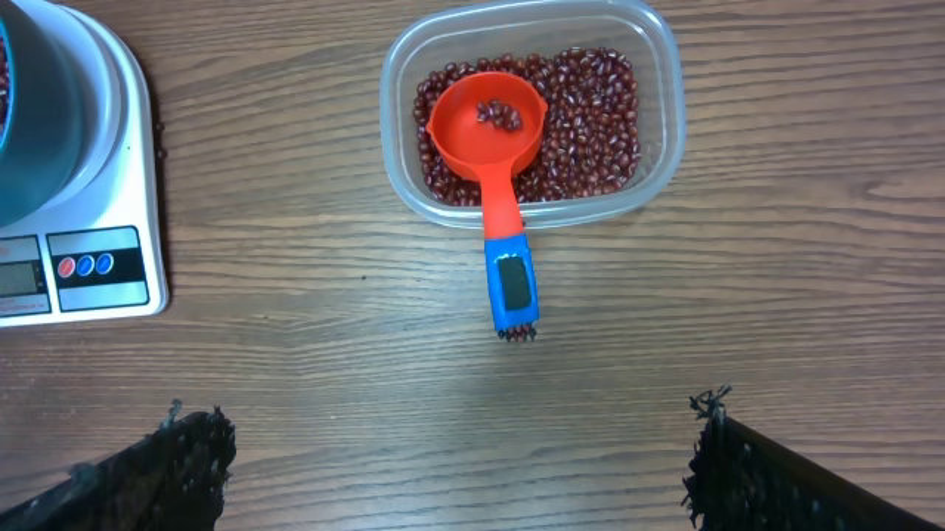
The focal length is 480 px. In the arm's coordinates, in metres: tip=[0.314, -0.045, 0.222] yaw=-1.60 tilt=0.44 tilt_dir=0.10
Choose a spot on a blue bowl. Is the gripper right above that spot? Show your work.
Blue bowl: pixel (40, 140)
Where the gripper would land: (490, 318)
Offset right in the image ~ -0.248 m
Offset up in the image ~ 0.104 m
Image right, in the arm's axes = (cos(yaw), sin(yaw)) = (cos(-1.60), sin(-1.60)) = (-0.029, -1.000)
Image up, in the arm's axes = (-sin(yaw), cos(yaw)) = (1.000, -0.029)
Move = offset right * image right + offset up * image up = -0.248 * (-0.029, -1.000) + 0.104 * (1.000, -0.029) = (0.111, 0.245) m
Target = tip + move = (0.314, -0.045) + (0.111, 0.245) = (0.425, 0.200) m
Distance to move = sqrt(0.111**2 + 0.245**2) = 0.269 m
Lined up (within 0.02 m)? 0.269 >= 0.02, so no
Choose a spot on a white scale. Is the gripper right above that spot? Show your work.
White scale: pixel (80, 250)
Where the gripper would land: (490, 318)
Offset right in the image ~ -0.282 m
Offset up in the image ~ 0.046 m
Image right, in the arm's axes = (cos(yaw), sin(yaw)) = (cos(-1.60), sin(-1.60)) = (-0.029, -1.000)
Image up, in the arm's axes = (-sin(yaw), cos(yaw)) = (1.000, -0.029)
Move = offset right * image right + offset up * image up = -0.282 * (-0.029, -1.000) + 0.046 * (1.000, -0.029) = (0.054, 0.281) m
Target = tip + move = (0.314, -0.045) + (0.054, 0.281) = (0.368, 0.236) m
Distance to move = sqrt(0.054**2 + 0.281**2) = 0.286 m
Lined up (within 0.02 m)? 0.286 >= 0.02, so no
